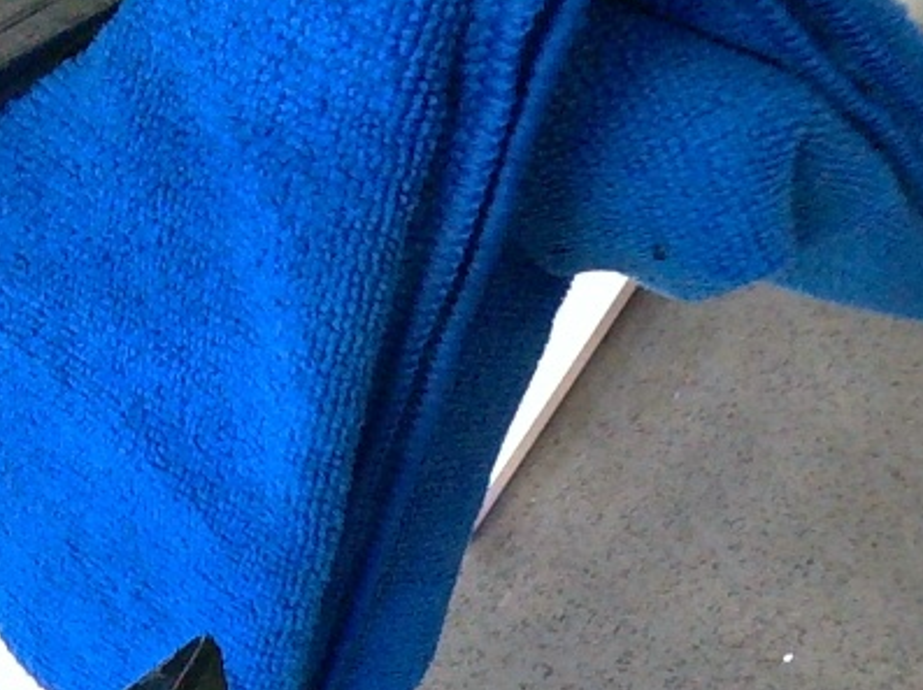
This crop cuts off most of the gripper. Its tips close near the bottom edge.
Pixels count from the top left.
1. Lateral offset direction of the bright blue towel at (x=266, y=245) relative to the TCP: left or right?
Left.
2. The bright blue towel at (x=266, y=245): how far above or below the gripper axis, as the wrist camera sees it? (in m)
0.033 metres up.
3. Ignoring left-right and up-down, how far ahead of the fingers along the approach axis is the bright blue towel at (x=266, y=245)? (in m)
Around 0.046 metres.
